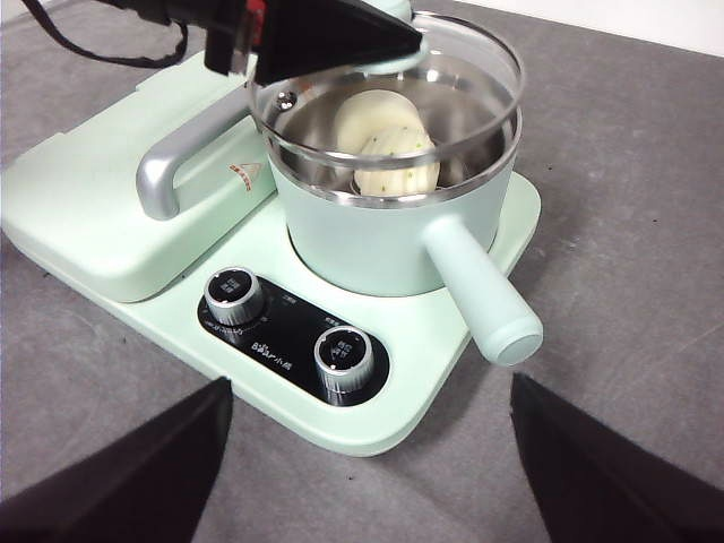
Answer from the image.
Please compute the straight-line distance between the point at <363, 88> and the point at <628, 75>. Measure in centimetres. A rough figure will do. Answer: They're about 39cm apart.
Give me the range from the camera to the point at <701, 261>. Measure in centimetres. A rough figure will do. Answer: Somewhere near 41cm.
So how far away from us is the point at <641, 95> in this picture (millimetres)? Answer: It's about 563mm away.
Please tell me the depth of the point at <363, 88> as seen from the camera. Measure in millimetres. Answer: Roughly 360mm from the viewpoint.
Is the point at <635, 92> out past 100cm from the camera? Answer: no
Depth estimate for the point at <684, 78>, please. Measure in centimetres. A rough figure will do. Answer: Its depth is about 58cm.
